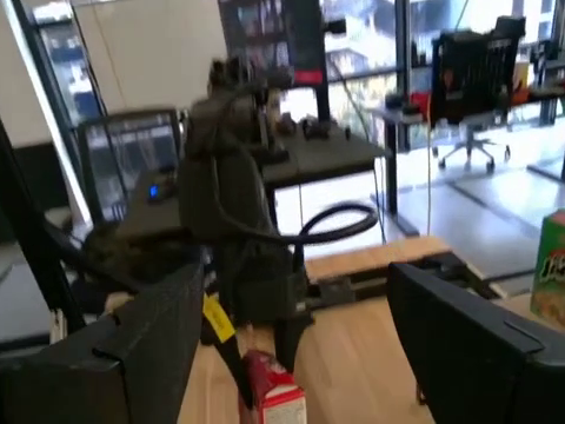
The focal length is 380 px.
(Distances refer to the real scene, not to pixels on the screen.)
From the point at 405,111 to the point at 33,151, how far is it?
3024 mm

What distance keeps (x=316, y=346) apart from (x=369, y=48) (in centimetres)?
340.8

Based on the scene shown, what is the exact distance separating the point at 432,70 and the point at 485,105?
14.12 inches

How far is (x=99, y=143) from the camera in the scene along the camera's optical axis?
64.45 inches

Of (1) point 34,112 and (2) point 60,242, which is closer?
(2) point 60,242

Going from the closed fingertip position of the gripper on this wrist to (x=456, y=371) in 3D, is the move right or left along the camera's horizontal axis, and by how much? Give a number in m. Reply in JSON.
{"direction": "right", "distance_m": 0.028}

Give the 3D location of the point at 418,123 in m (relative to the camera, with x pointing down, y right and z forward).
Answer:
(-0.536, 0.815, 2.338)

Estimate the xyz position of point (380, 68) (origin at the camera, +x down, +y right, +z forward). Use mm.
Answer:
(-1319, 900, 3561)

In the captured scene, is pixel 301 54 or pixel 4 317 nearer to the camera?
pixel 301 54

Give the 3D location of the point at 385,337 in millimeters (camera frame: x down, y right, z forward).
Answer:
(209, 171, 644)

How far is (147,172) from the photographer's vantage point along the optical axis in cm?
147.6

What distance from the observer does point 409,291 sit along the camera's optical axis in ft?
0.304

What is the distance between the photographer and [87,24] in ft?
9.736

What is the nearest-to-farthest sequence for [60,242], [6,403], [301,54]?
1. [6,403]
2. [60,242]
3. [301,54]

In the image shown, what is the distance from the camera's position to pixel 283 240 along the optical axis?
0.917 feet

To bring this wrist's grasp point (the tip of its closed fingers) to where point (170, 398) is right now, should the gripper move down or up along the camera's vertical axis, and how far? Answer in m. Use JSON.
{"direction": "down", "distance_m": 0.021}

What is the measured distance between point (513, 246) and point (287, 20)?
2020mm

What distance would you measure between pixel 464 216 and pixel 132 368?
2975 millimetres

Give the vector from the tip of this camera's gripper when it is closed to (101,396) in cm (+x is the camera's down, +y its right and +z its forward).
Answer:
(0.8, -3.1, -5.6)

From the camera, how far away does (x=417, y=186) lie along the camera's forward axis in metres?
3.277

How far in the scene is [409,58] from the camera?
3.518 meters

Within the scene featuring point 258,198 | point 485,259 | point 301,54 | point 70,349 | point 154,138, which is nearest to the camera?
point 70,349

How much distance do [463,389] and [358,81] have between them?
12.385 ft

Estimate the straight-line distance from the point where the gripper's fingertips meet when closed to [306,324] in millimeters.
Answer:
243

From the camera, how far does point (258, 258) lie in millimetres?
293

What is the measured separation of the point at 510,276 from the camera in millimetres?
2098

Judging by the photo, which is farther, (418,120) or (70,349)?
(418,120)
